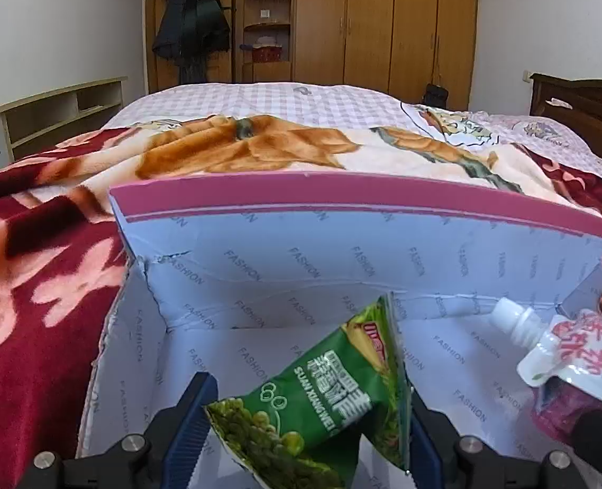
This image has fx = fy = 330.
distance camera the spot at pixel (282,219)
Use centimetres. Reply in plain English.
The camera is separated from the spot at pixel (282,219) by 12.3 centimetres.

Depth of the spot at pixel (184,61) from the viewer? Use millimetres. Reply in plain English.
The spot at pixel (184,61) sits 2622 millimetres from the camera.

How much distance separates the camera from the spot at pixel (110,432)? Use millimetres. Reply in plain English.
Seen from the camera, the spot at pixel (110,432) lies at a depth of 84 millimetres.

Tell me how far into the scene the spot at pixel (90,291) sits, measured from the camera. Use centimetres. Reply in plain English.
The distance between the lens and the spot at pixel (90,291) is 17.6 centimetres.

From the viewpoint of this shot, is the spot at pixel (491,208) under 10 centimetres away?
nope

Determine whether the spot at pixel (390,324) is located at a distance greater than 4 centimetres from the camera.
yep

